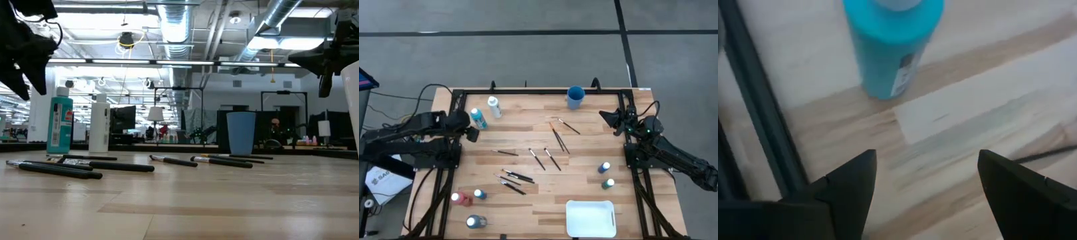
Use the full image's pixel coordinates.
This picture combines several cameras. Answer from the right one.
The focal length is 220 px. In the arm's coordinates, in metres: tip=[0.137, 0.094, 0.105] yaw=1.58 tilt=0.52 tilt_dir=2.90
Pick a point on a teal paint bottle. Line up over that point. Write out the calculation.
Teal paint bottle: at (891, 40)
Spot straight below the gripper: (906, 157)
Gap right in the picture ≈ -0.023 m
Gap up in the picture ≈ 0.054 m
Picture right, in the arm's axes = (cos(yaw), sin(yaw)) = (cos(1.58), sin(1.58)) = (-0.009, 1.000)
Picture up, in the arm's axes = (-sin(yaw), cos(yaw)) = (-1.000, -0.009)
Move = gap right × picture right + gap up × picture up = -0.023 × (-0.009, 1.000) + 0.054 × (-1.000, -0.009) = (-0.054, -0.023) m
Goal = tip + move = (0.137, 0.094) + (-0.054, -0.023) = (0.083, 0.071) m
Distance to move = √((-0.054)² + (-0.023)²) = 0.059 m
Lined up to begin with (within 0.02 m)? 0.059 ≥ 0.02, so no
